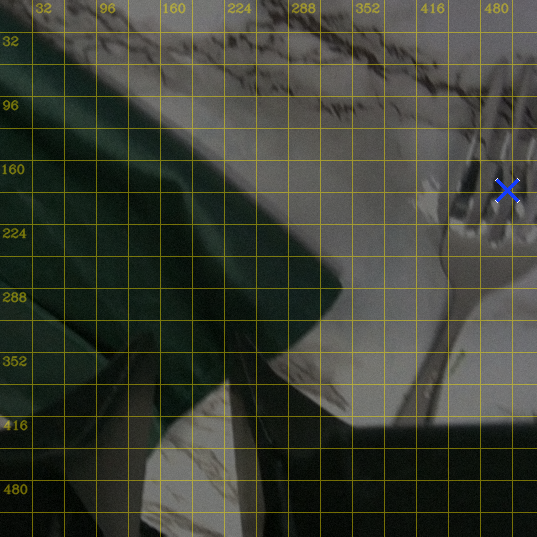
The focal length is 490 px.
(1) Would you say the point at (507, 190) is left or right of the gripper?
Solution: Right.
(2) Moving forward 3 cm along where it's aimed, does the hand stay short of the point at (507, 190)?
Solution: Nope.
